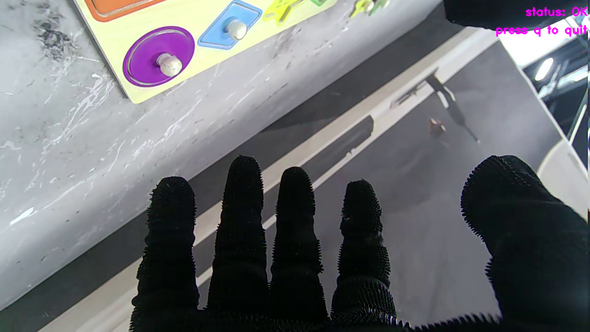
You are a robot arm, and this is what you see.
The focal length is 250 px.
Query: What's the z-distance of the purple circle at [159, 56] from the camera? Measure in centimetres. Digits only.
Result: 15.9
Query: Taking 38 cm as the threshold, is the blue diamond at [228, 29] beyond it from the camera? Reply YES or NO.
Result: NO.
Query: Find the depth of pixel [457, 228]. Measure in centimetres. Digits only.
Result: 68.4
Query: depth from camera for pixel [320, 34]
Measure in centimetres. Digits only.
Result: 32.1
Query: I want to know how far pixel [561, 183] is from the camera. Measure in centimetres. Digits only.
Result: 86.8
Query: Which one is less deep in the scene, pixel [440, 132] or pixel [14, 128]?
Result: pixel [14, 128]
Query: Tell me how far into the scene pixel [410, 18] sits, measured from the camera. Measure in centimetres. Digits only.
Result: 60.8
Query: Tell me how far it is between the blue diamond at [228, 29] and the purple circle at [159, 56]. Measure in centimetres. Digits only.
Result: 5.2
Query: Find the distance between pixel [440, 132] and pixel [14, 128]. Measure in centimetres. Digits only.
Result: 83.8
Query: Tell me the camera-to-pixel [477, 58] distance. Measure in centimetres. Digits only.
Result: 84.0
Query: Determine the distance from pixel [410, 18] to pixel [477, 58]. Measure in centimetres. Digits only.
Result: 41.1
